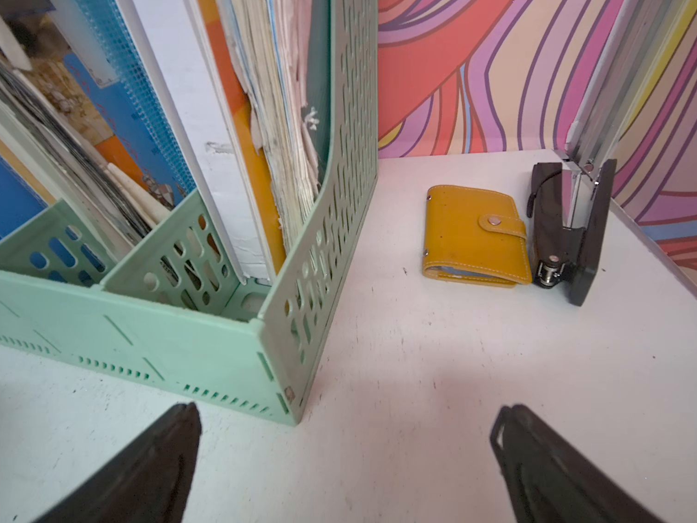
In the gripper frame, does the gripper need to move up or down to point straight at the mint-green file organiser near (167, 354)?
Move the gripper down.
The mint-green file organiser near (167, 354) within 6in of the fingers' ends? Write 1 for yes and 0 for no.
1
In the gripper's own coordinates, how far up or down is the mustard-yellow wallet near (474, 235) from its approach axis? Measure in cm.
It's 2.3cm down.
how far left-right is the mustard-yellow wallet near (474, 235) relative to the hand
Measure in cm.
10.1cm to the right, more or less.
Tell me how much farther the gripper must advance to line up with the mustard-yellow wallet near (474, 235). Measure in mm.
181mm along the approach axis.
